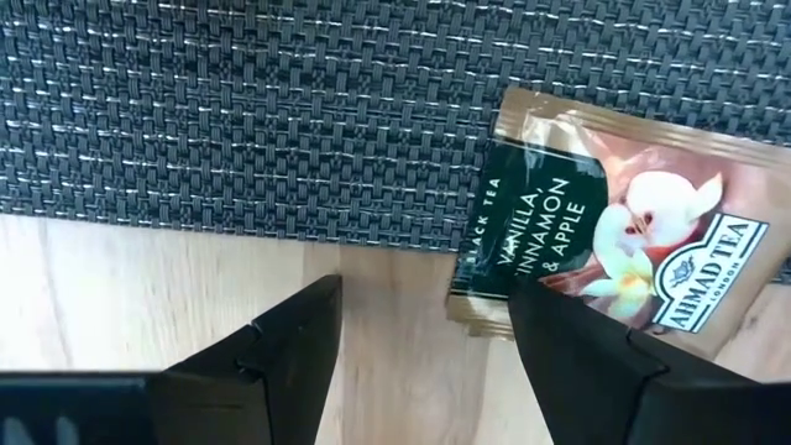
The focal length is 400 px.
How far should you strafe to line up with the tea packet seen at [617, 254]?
The off-center distance of the tea packet seen at [617, 254] from the gripper centerline is 1.8 in right.
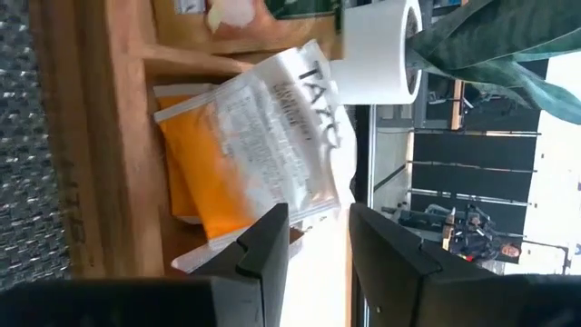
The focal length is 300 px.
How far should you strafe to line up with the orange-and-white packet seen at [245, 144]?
The off-center distance of the orange-and-white packet seen at [245, 144] from the gripper centerline is 1.2 in left.
